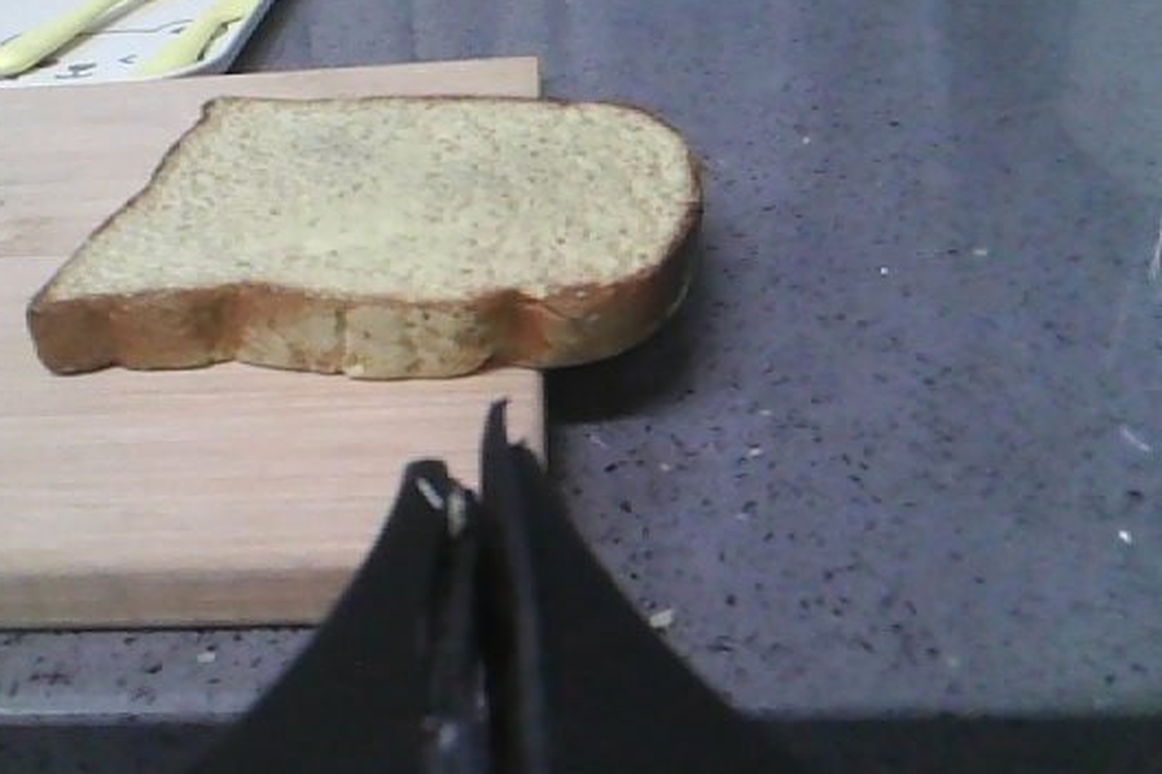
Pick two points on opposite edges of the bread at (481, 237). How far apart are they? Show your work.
True span ≈ 14.0 cm
Endpoints: (90, 237), (693, 237)
Apparent span = 693 - 90 = 603 px
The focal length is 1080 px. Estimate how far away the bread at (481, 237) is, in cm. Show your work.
Distance = focal length * true span / apparent span = 1080 * 14.0 / 603 = 25.1 cm
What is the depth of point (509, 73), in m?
0.378
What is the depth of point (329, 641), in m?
0.079
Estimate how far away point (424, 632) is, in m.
0.080
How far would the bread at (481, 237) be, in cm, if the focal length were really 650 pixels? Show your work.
Distance = focal length * true span / apparent span = 650 * 14.0 / 603 = 15.1 cm
